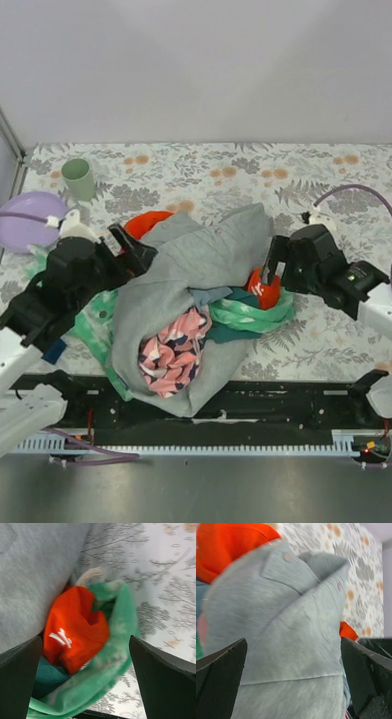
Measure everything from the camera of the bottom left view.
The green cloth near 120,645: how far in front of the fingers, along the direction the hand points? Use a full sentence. Only counting the approach direction, the green cloth near 120,645 is forward of the fingertip plane by 2.0 centimeters.
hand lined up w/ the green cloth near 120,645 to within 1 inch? no
